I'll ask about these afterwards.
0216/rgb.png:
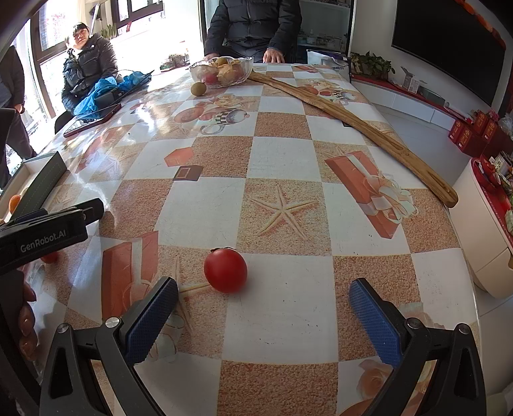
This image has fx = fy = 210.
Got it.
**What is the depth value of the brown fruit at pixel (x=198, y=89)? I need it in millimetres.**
296

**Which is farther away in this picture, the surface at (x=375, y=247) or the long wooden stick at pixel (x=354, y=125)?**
long wooden stick at pixel (x=354, y=125)

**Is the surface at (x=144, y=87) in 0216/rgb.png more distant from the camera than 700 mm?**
no

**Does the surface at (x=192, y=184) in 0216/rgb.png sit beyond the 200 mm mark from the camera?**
no

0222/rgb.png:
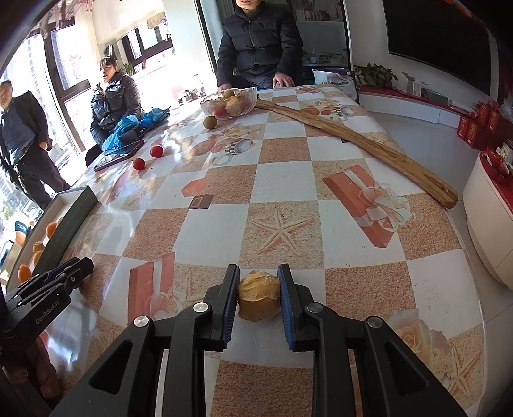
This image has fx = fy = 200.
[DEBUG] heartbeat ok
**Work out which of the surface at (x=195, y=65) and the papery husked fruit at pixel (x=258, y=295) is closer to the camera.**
papery husked fruit at pixel (x=258, y=295)

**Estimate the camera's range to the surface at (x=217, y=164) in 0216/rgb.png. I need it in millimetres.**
179

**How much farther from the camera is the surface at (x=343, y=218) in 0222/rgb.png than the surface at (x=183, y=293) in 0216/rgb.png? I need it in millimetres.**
43

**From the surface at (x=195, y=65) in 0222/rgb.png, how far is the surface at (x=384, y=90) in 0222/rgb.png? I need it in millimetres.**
1716

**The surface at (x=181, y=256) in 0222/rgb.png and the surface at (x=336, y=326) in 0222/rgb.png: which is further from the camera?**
surface at (x=181, y=256) in 0222/rgb.png

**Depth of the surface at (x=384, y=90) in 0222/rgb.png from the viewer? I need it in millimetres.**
1324

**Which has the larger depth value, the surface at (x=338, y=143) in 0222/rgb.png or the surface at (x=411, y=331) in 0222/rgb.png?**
surface at (x=338, y=143) in 0222/rgb.png

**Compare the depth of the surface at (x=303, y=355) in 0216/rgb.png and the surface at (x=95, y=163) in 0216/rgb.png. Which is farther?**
surface at (x=95, y=163) in 0216/rgb.png

